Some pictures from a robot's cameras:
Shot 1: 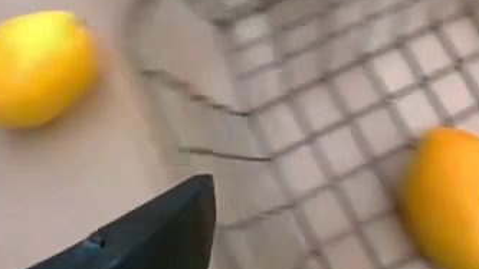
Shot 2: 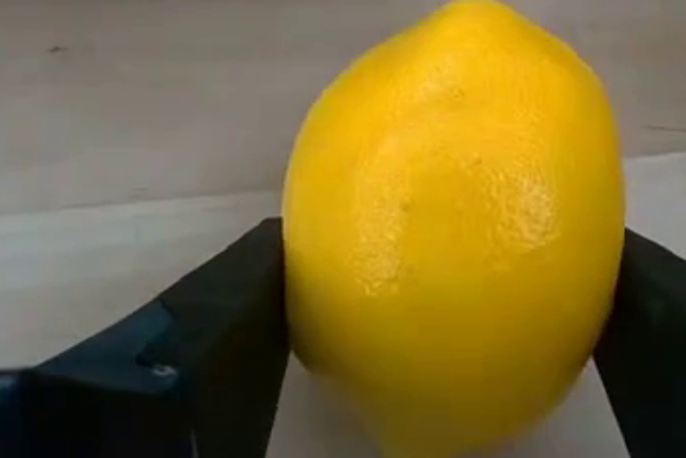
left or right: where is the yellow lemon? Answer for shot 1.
Left

